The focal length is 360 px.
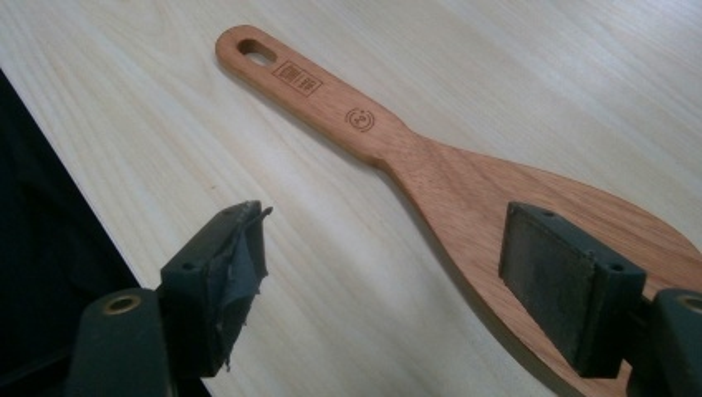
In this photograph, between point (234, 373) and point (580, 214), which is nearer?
point (234, 373)

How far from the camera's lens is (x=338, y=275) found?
0.132 meters

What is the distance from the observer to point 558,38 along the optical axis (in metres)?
0.190

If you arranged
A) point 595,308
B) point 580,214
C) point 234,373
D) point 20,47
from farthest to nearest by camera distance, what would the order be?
point 20,47
point 580,214
point 234,373
point 595,308

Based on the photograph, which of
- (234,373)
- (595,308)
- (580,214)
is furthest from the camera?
(580,214)

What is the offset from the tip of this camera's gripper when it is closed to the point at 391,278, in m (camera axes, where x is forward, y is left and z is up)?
(0.020, -0.006, -0.023)

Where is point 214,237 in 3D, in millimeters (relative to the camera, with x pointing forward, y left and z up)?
(74, 28, -8)

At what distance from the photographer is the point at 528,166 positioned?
149mm

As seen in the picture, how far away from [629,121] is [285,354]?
0.186m

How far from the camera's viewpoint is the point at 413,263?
135mm

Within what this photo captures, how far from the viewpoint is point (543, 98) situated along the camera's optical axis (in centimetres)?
17.2

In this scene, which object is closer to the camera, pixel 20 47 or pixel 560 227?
pixel 560 227

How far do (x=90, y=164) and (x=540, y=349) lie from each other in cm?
18.1

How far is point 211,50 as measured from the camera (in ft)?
0.561

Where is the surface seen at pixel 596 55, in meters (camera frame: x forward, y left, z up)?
(0.187, -0.129, 0.075)

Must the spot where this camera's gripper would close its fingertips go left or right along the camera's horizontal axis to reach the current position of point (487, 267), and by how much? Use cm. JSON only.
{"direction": "right", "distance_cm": 4.1}

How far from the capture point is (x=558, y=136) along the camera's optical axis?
0.538 ft

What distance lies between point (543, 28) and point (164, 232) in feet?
0.690

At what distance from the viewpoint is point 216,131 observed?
0.503ft

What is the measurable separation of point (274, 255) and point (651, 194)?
16.2cm

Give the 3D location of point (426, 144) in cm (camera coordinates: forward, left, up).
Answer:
(14.7, -3.1, 2.2)

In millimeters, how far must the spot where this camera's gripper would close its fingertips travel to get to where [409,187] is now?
32

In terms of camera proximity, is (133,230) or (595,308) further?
(133,230)

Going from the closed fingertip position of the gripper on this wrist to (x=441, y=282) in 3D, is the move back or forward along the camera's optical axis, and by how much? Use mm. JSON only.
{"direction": "forward", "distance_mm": 21}

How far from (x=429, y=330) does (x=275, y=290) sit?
0.056 metres

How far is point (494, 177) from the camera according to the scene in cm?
14.6
